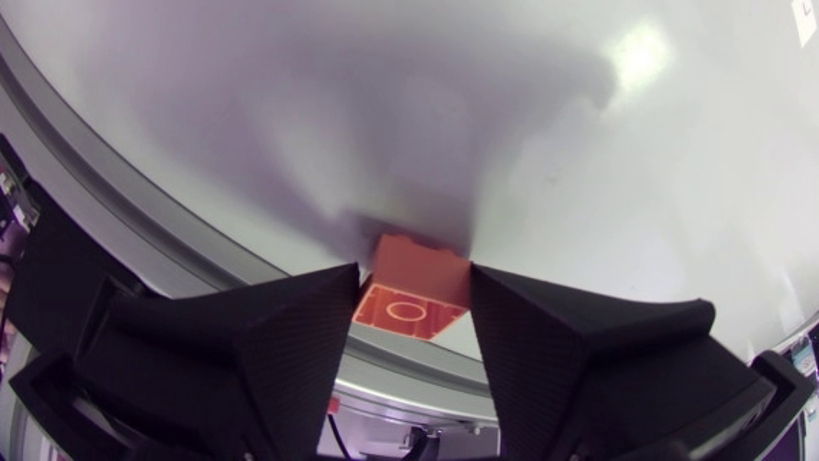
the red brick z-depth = 112 millimeters
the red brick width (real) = 37 millimeters
